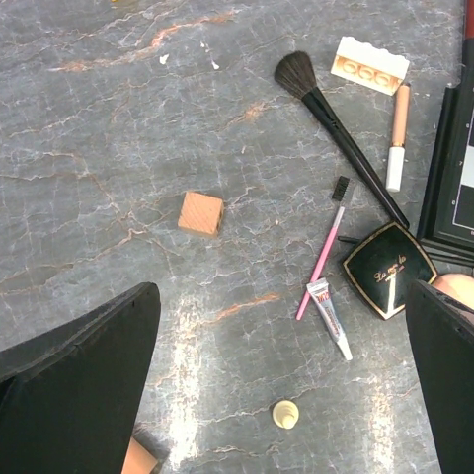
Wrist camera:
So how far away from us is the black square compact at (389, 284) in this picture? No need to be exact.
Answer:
35 centimeters
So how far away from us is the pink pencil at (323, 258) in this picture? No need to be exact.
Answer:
37 centimeters
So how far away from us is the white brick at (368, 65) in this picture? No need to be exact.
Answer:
37 centimeters
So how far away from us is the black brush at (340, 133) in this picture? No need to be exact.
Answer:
38 centimeters
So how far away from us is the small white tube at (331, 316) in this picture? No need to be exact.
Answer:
35 centimeters
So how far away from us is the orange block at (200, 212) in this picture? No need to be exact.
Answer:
34 centimeters
